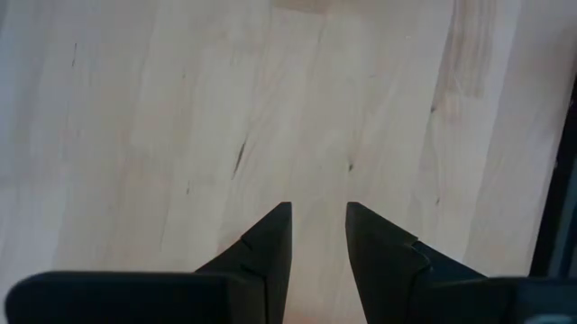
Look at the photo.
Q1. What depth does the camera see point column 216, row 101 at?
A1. 23.8 cm

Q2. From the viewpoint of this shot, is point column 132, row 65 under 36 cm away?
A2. Yes

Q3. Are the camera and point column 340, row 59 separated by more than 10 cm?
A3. Yes

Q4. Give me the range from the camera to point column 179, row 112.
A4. 24.1 cm

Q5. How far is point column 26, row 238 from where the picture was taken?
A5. 25.5 cm

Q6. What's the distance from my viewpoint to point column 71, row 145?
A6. 25.1 cm

